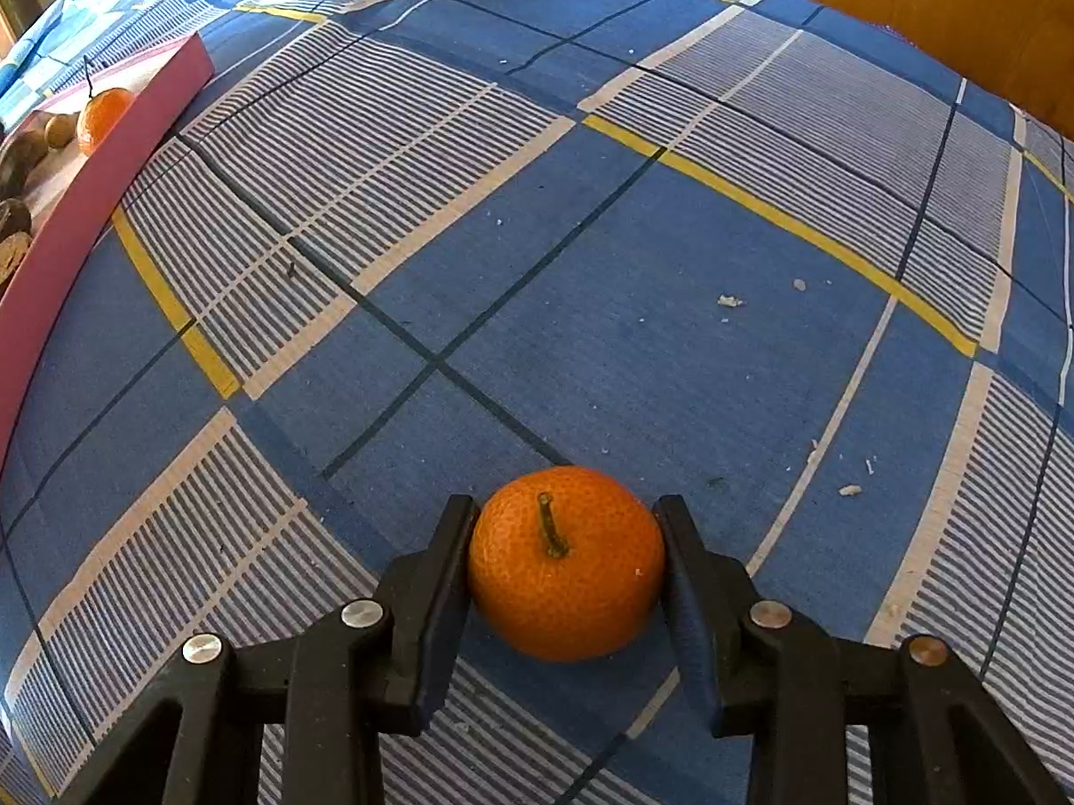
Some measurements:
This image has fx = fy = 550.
1. 6 cm wide hole, the tangerine at (568, 552) pass or not
Yep.
2. Which one is closer to the lens, the tangerine at (568, 552) or the blue checked cloth, in this image?
The tangerine.
3. Length of the straight line joining the tangerine at (568, 552) and the blue checked cloth at (454, 224)?
11.5 cm.
